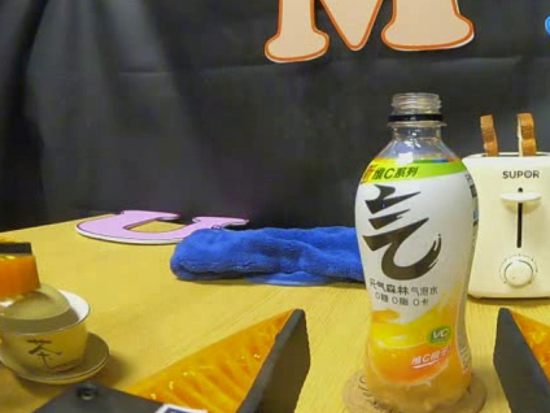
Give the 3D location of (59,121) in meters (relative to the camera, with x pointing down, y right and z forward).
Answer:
(-0.250, -0.697, 1.161)

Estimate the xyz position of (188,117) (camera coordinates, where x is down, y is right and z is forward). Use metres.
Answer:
(-0.206, -0.193, 0.874)

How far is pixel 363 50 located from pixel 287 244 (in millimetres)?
413

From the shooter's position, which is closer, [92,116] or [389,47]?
[389,47]

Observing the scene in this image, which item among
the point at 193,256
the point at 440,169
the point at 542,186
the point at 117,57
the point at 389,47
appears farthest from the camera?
the point at 117,57

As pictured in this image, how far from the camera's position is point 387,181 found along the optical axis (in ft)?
0.596

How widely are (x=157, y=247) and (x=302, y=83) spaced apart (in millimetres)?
418

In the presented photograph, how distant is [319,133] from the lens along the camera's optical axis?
2.398 feet

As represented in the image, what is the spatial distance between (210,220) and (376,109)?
435 millimetres

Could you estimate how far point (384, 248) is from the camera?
0.188 m

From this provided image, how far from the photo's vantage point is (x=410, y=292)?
0.623 feet

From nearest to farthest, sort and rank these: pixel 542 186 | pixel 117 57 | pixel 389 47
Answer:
pixel 542 186, pixel 389 47, pixel 117 57

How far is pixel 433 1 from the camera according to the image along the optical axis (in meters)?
0.575

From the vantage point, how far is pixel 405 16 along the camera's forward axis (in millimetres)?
606

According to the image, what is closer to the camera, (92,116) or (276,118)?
(276,118)

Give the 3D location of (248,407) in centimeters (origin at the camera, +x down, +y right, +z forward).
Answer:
(5.8, -1.1, 9.6)

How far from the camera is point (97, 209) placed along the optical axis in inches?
43.48

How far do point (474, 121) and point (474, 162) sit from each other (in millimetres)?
273

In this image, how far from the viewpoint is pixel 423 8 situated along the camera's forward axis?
23.09 inches

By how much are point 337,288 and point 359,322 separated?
9.4 centimetres

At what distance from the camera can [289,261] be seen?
0.494 metres

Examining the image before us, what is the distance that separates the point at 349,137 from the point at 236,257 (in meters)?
0.343

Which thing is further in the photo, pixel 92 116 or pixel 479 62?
pixel 92 116
